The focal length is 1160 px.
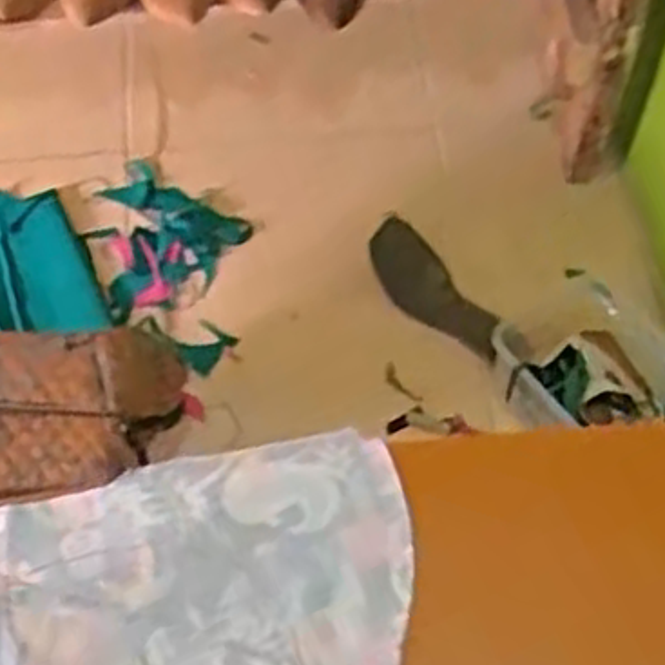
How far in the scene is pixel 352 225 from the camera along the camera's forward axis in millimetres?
1380

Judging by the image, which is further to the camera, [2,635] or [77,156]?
[77,156]

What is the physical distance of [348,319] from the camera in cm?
135.2

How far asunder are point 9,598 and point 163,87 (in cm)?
118.9

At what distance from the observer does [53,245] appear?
4.691 feet

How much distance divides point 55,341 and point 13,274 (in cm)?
39.0

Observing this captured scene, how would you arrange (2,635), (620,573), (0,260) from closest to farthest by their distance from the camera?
(2,635), (620,573), (0,260)

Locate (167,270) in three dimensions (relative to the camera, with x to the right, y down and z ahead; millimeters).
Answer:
(-196, -73, 1388)

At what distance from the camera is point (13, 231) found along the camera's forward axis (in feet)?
4.614

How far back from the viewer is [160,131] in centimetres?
148.9

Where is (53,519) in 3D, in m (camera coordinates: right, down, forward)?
(-0.109, 0.073, 0.445)

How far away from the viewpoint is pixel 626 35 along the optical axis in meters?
1.267

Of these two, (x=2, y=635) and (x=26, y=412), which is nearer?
(x=2, y=635)

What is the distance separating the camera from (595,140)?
1383 millimetres

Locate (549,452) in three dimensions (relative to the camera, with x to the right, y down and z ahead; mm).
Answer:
(90, 50, 487)

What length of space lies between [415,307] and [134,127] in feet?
1.460

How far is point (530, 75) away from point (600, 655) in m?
1.088

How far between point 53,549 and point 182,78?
115.4cm

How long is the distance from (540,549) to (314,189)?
0.955 metres

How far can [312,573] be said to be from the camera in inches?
17.22

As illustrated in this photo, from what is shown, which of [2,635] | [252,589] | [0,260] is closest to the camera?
[2,635]

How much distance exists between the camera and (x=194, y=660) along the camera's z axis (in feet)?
1.270

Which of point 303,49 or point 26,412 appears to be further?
point 303,49
